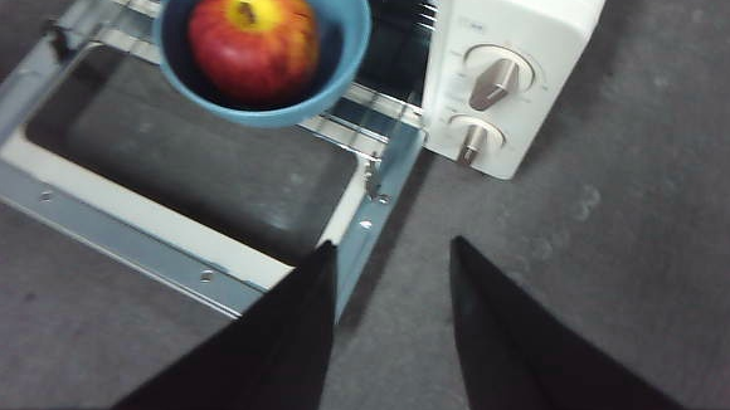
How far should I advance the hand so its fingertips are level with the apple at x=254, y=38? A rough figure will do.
20 centimetres
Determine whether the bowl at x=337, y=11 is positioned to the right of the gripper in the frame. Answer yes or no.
No
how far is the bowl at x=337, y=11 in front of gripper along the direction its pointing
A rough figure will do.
25 centimetres
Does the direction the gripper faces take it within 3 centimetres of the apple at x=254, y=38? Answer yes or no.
No
